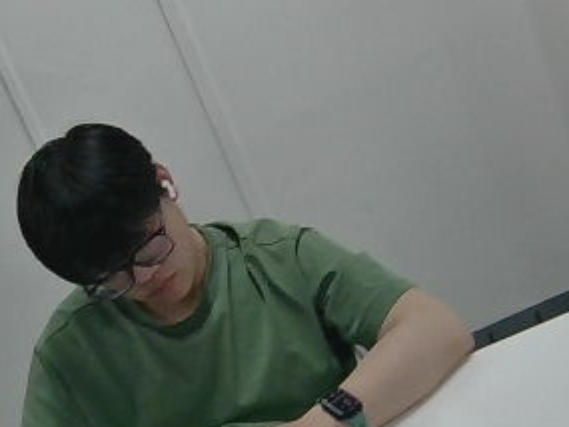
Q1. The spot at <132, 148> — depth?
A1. 1.18 metres

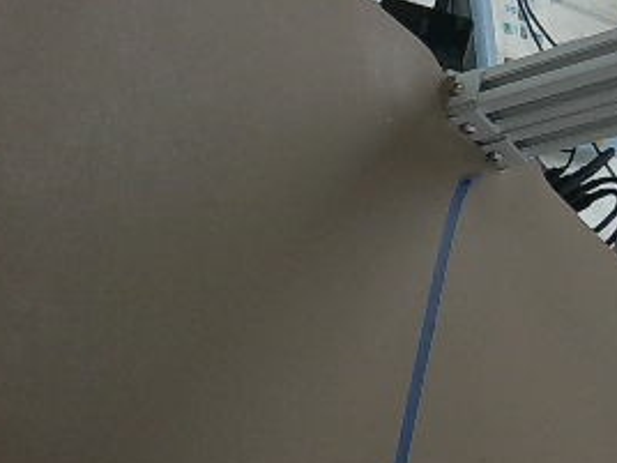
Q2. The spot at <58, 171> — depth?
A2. 0.45 metres

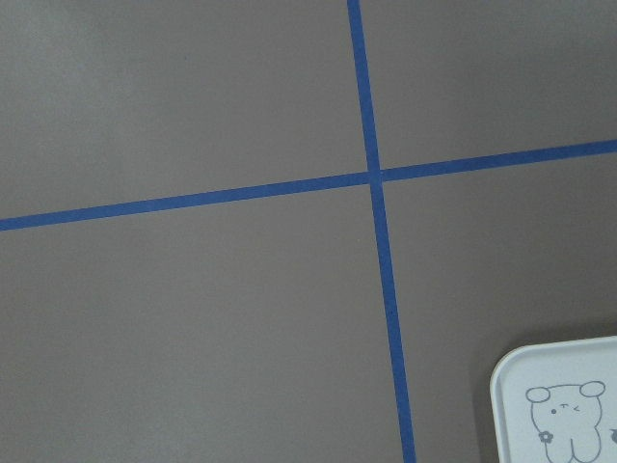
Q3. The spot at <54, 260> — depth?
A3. 0.38 metres

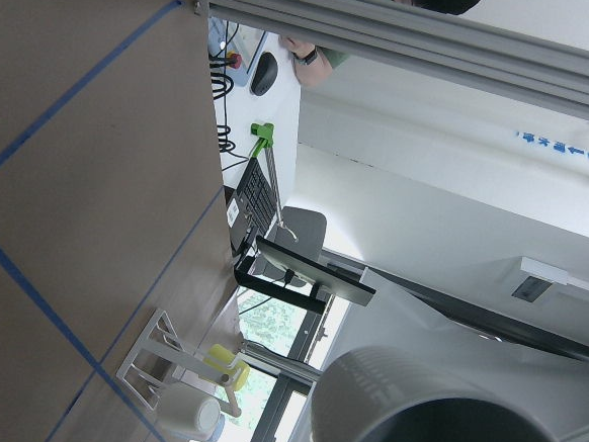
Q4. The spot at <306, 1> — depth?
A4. 0.53 metres

